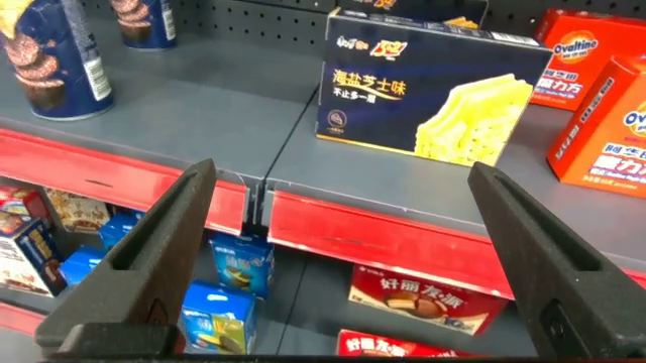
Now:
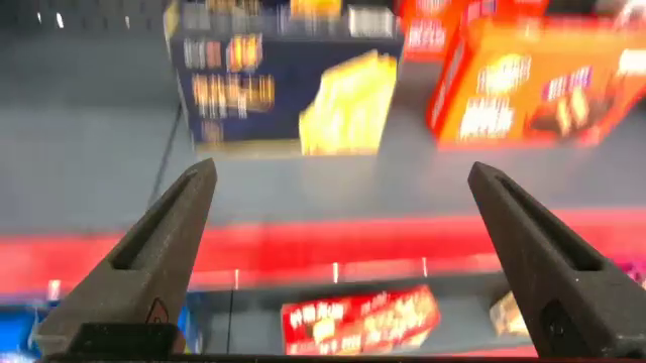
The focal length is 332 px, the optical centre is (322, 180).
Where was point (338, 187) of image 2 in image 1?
[445, 195]
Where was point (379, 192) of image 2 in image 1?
hidden
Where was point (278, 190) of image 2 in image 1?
[386, 183]
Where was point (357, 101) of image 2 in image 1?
[481, 119]
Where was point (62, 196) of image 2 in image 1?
[207, 145]
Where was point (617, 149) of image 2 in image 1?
out of view
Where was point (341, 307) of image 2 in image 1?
[404, 347]
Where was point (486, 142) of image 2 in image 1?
[618, 194]
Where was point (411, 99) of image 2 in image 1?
[532, 138]
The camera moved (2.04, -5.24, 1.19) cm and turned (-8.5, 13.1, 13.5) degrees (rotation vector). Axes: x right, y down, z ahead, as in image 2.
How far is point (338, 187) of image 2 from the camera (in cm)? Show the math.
Match in image 1: (445, 195)
Lens distortion: small
Without the rotation = (445, 195) rotated by (8.5, -13.1, -13.5) degrees = (360, 127)
Shift in y = 127 - 187 = -60 px
Pixels from centre = 127 - 180 = -53 px
Depth = (focal length · move down - pixels from centre · move ahead) / shift = (332 · (-5.24) - (-53) · 1.19) / (-60) = (-1739.68 - (-63.07)) / (-60) = -1676.61 / (-60) = 27.9 cm
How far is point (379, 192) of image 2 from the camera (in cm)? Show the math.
Match in image 1: hidden, so can't triangulate
Depth by eye ≈ 28.0 cm
